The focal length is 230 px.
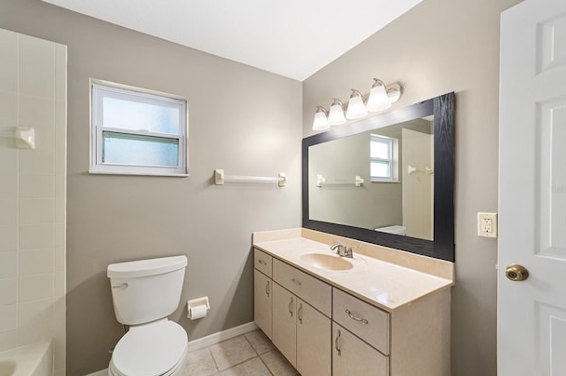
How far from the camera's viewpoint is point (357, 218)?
1849 mm

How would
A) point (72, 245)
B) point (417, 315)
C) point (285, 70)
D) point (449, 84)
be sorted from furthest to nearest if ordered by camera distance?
point (285, 70)
point (72, 245)
point (449, 84)
point (417, 315)

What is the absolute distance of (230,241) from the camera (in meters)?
2.03

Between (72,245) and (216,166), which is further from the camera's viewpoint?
(216,166)

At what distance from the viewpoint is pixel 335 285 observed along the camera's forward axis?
4.01ft

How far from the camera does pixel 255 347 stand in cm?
189

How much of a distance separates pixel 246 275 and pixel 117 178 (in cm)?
128

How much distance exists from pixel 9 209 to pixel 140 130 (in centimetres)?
85

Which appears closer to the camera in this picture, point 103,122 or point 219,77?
point 103,122

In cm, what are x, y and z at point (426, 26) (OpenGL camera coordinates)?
(87, 97, -138)

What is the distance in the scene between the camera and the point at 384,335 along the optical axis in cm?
99

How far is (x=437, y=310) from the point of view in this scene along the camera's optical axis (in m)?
1.19

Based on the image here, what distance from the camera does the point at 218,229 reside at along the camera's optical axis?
198 centimetres

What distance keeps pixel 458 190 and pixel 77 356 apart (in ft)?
8.33

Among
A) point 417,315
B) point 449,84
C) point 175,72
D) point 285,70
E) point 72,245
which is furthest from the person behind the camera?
point 285,70

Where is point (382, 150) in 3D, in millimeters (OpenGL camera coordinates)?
(724, 274, -1671)

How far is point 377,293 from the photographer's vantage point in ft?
3.59

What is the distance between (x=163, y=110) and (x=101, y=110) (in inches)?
15.4

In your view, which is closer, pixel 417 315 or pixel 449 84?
pixel 417 315

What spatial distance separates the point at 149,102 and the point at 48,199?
914 millimetres

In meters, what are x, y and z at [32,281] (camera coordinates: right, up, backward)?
(-1.48, -0.55, -1.39)

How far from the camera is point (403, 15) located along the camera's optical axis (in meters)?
1.49

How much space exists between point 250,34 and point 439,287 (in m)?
2.03
